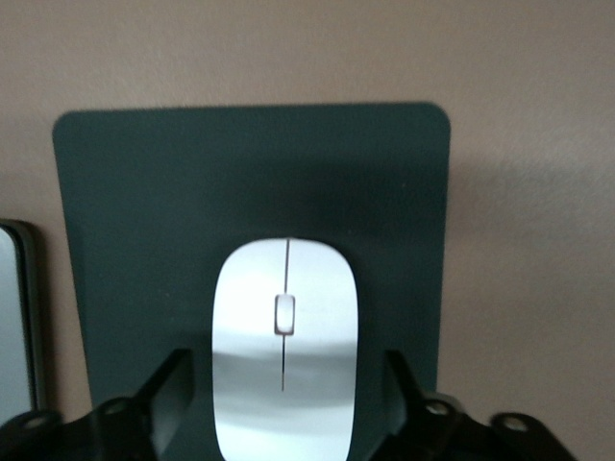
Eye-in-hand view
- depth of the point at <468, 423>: 4.3 inches
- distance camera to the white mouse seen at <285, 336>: 6.0 inches
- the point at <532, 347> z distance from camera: 6.5 inches
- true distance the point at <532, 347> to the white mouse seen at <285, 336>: 4.3 inches
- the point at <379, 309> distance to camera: 6.4 inches
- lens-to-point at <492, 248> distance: 6.2 inches
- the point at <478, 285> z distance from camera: 6.3 inches
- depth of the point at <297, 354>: 6.0 inches
